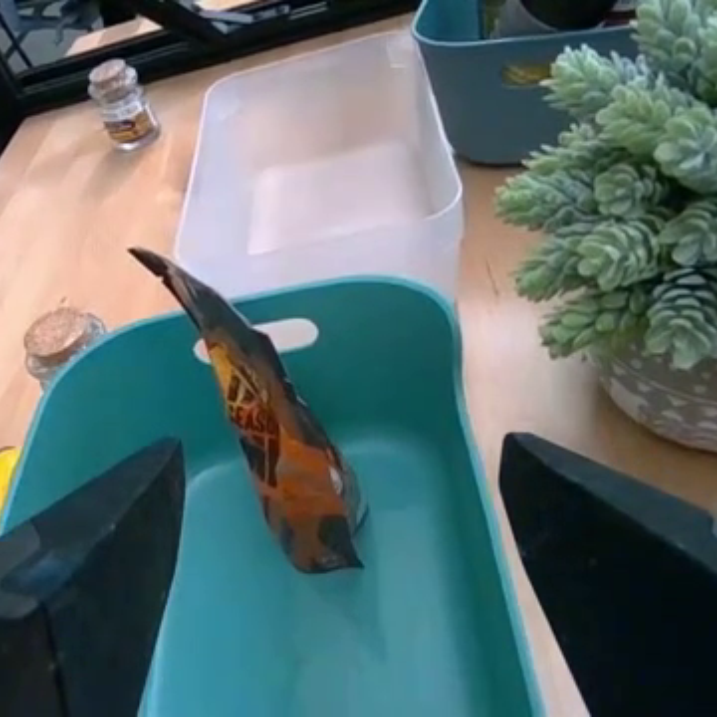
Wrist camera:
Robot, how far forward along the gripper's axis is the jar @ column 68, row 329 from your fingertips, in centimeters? It's 17.7 cm.
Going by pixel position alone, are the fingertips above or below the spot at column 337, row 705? In the shot, the fingertips are above the spot at column 337, row 705.
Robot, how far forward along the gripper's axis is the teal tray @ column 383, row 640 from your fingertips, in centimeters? It's 7.4 cm.
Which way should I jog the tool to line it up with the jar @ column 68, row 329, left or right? Easy: left.
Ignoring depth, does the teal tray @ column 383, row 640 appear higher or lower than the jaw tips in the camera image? In the camera image, the teal tray @ column 383, row 640 appears lower than the jaw tips.
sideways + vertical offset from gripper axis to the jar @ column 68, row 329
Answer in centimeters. To center the jar @ column 68, row 329 on the tool axis, the gripper moves 10.2 cm to the left and 3.3 cm down.
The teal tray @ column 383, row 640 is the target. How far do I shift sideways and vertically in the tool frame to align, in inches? The gripper should go 1.0 in to the right and 4.3 in down.
